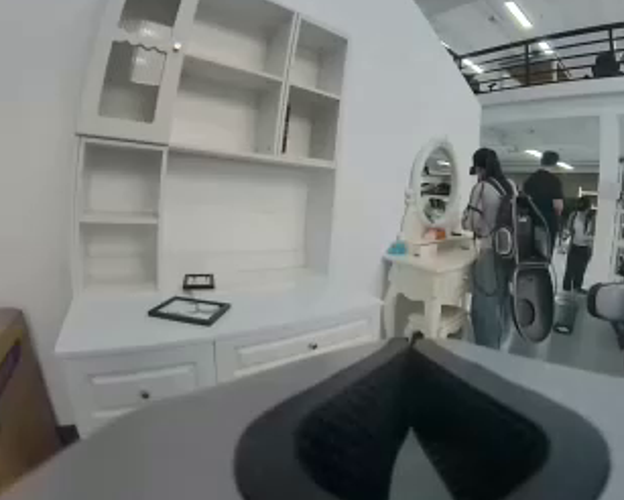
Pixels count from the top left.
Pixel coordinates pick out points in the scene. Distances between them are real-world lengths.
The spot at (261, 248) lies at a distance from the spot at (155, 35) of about 1.00 m.
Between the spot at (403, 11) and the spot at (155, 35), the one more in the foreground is the spot at (155, 35).
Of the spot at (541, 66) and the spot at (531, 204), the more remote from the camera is the spot at (541, 66).
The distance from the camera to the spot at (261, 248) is 1.55 m.
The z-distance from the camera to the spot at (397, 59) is 1.72 m.
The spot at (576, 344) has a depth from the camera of 1.87 m.
